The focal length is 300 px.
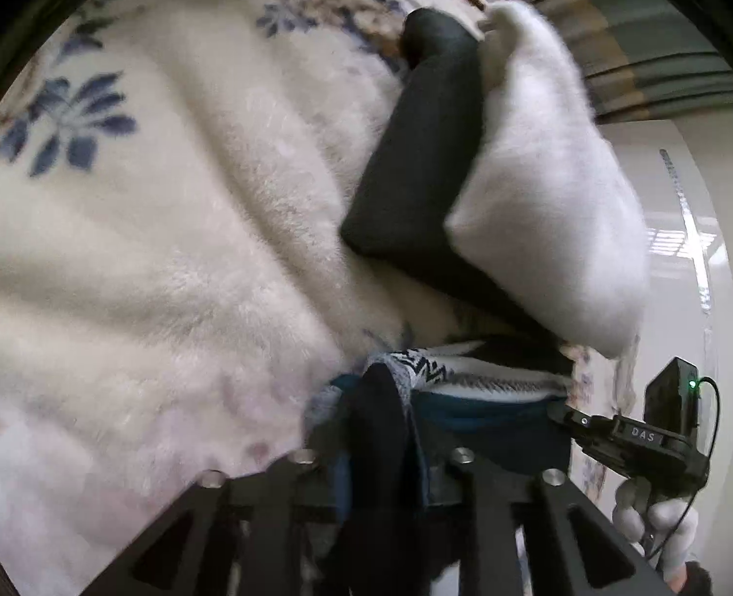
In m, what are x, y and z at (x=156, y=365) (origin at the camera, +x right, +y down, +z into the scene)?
(-0.069, 0.021, 0.079)

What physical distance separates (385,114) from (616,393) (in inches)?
29.47

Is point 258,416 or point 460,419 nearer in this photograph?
point 258,416

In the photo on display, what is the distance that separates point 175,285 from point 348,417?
0.08 meters

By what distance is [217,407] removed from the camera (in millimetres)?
89

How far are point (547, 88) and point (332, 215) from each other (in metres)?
0.12

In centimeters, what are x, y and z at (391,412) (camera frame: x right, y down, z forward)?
(0.9, 4.0, 10.0)

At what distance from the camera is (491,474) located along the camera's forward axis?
0.07 m

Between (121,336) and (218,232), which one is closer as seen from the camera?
(121,336)

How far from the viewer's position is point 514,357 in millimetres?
169

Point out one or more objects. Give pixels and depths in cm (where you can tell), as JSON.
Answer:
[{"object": "floral fleece blanket", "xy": [154, 281], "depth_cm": 8.1}, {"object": "fluffy white garment", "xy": [547, 184], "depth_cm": 9.9}, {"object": "pale floor", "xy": [684, 281]}]

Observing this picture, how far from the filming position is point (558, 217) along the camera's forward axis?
4.21 inches

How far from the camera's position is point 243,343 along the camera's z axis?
0.320ft

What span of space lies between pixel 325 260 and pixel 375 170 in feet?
0.15

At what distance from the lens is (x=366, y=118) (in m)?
0.14

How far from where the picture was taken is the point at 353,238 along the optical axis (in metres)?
0.12

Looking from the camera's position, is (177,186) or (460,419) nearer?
(177,186)

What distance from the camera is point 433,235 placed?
0.12 metres
